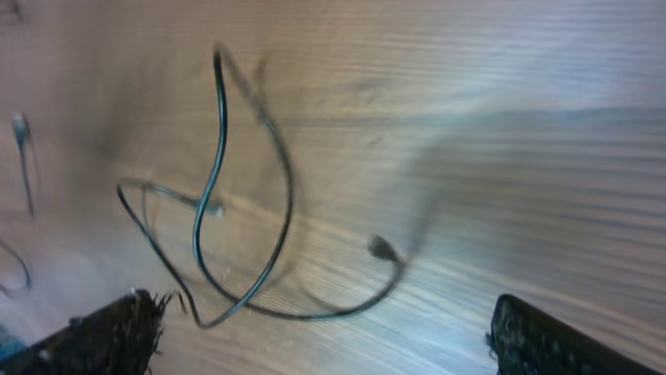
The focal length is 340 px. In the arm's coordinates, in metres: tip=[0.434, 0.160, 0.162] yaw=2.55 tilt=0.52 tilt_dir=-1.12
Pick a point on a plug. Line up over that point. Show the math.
Plug: pixel (384, 248)
Spot straight below the gripper: (435, 197)
Offset right in the picture ≈ -0.037 m
Offset up in the picture ≈ -0.045 m
Picture right, in the arm's axes = (cos(yaw), sin(yaw)) = (cos(2.55), sin(2.55)) = (-0.830, 0.558)
Picture up, in the arm's axes = (-sin(yaw), cos(yaw)) = (-0.558, -0.830)
Move = offset right × picture right + offset up × picture up = -0.037 × (-0.830, 0.558) + (-0.045) × (-0.558, -0.830) = (0.056, 0.017) m
Goal = tip + move = (0.434, 0.160) + (0.056, 0.017) = (0.490, 0.177) m
Length of the move = √(0.056² + 0.017²) = 0.059 m
Lined up before moving (within 0.02 m)? 0.059 ≥ 0.02, so no
